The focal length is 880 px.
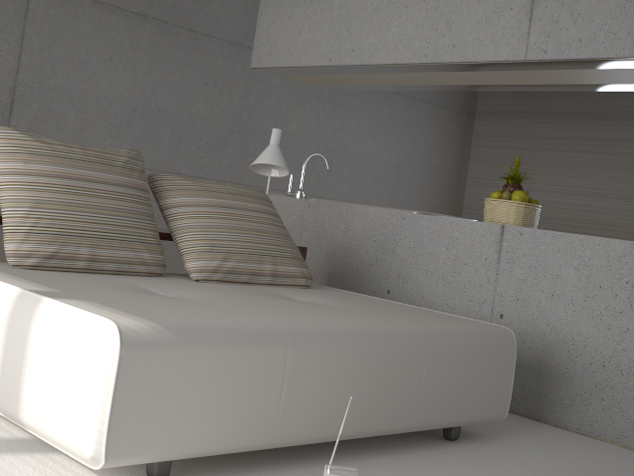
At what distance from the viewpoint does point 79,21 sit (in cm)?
670

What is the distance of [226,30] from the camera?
7638 millimetres

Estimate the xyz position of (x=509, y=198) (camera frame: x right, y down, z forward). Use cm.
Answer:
(116, -24, 527)

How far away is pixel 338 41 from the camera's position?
6064 millimetres

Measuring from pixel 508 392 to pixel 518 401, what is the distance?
2.48ft

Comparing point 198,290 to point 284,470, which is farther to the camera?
point 198,290

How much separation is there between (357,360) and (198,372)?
0.74 m

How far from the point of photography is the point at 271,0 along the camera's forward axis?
21.8ft

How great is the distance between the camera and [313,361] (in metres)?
3.21

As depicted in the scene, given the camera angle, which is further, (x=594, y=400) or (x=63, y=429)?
(x=594, y=400)

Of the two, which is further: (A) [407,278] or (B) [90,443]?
(A) [407,278]

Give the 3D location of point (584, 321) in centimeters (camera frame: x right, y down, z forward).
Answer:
(139, 43, 456)

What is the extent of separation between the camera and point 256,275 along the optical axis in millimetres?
4509

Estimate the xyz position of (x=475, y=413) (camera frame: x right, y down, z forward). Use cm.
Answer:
(70, 78, 394)

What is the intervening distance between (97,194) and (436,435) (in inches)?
74.9

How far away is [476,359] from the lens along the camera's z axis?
3905 mm

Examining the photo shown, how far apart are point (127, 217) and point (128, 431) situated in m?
1.62

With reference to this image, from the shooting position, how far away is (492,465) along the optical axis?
367 centimetres

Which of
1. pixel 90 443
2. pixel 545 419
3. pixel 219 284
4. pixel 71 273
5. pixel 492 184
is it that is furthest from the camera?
pixel 492 184

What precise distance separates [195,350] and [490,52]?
10.00ft

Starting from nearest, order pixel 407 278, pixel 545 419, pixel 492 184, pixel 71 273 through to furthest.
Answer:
pixel 71 273, pixel 545 419, pixel 407 278, pixel 492 184

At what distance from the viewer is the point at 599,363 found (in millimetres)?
4484

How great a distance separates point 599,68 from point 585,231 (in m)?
4.50
